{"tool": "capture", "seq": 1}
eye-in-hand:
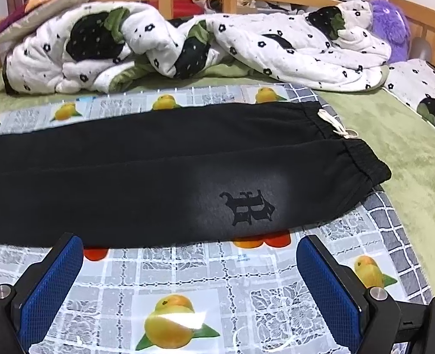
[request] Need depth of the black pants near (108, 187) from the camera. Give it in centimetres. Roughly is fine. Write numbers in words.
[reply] thirty-six centimetres
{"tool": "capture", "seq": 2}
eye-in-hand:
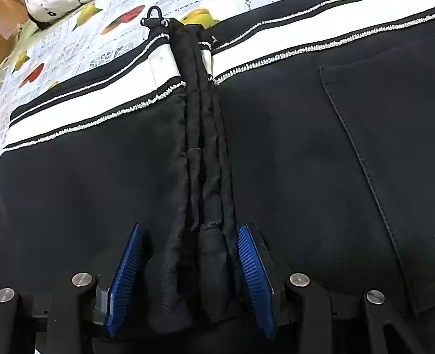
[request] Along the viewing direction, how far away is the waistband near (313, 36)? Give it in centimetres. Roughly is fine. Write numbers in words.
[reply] sixteen centimetres
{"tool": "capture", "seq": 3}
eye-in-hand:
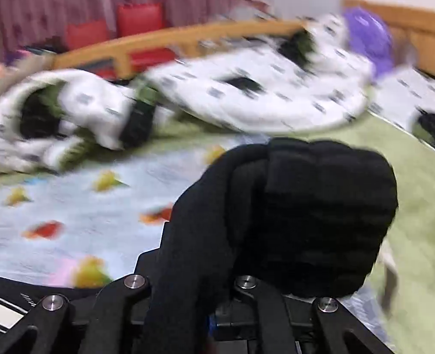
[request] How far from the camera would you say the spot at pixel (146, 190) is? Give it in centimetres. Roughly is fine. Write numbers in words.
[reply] fifty-one centimetres
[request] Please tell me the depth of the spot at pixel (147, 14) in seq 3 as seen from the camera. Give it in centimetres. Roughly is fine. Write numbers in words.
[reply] one hundred seventy-eight centimetres
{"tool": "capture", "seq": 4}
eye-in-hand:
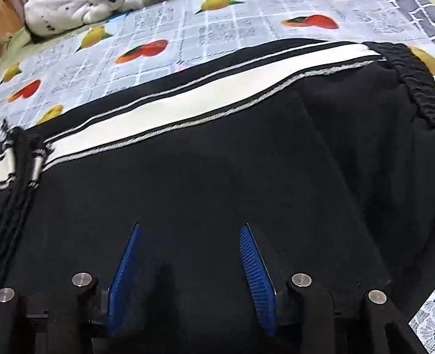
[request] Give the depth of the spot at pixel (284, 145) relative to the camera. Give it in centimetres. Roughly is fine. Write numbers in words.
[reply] eighteen centimetres
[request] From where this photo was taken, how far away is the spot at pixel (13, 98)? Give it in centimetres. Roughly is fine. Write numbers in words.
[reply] thirty-seven centimetres
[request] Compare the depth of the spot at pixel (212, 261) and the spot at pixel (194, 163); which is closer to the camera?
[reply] the spot at pixel (212, 261)
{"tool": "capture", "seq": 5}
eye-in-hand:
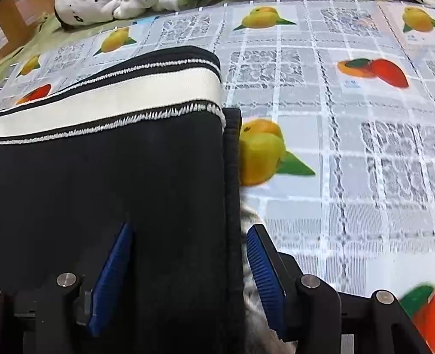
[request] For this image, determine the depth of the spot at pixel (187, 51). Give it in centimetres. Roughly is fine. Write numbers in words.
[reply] seventeen centimetres
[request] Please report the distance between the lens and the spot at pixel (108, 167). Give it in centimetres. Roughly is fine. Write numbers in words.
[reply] fourteen centimetres
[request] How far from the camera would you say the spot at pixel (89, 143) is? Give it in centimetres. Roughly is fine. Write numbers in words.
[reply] sixteen centimetres
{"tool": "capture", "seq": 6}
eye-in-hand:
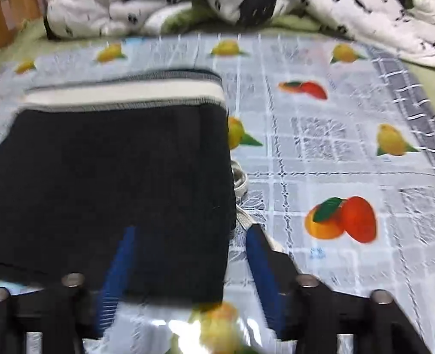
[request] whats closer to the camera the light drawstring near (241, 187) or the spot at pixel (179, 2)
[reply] the light drawstring near (241, 187)
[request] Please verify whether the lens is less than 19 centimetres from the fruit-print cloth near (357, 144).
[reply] no
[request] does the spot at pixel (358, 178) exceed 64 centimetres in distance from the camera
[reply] no
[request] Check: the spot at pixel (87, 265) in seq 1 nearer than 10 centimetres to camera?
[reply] no
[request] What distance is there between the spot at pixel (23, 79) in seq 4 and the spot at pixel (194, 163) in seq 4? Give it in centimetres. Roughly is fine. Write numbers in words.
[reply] forty-seven centimetres
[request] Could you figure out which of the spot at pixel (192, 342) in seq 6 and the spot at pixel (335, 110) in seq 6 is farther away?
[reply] the spot at pixel (335, 110) in seq 6
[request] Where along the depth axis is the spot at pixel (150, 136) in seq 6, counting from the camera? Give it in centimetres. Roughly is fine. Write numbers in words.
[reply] twenty-five centimetres
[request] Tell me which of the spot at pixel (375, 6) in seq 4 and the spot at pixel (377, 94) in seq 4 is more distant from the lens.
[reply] the spot at pixel (375, 6) in seq 4
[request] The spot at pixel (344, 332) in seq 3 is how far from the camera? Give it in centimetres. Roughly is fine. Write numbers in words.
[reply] six centimetres
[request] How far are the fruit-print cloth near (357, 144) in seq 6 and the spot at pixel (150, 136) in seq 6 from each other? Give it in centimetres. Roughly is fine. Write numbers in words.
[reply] twenty-six centimetres
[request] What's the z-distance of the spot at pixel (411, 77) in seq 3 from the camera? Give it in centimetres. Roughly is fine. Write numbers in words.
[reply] seventy-seven centimetres
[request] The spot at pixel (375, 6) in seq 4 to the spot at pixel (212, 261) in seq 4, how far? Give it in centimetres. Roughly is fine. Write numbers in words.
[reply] forty-four centimetres
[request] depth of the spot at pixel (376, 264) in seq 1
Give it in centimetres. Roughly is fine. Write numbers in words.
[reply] thirty centimetres
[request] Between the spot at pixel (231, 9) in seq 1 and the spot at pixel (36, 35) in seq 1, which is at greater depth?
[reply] the spot at pixel (231, 9) in seq 1
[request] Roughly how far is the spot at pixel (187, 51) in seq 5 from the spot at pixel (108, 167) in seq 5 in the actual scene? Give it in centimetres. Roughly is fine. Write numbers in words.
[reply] ten centimetres
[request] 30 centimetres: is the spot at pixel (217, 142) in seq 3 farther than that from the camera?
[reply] yes
